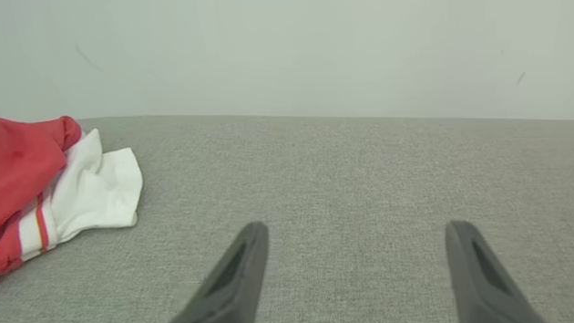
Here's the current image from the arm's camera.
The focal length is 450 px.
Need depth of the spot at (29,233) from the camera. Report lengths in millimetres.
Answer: about 277 millimetres
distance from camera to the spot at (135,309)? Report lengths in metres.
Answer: about 0.230 metres
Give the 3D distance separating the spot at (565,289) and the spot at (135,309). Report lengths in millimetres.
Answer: about 228 millimetres
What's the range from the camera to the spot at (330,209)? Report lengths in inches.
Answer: about 11.3 inches
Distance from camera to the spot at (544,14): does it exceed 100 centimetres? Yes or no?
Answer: no
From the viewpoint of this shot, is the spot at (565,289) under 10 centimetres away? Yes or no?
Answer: no
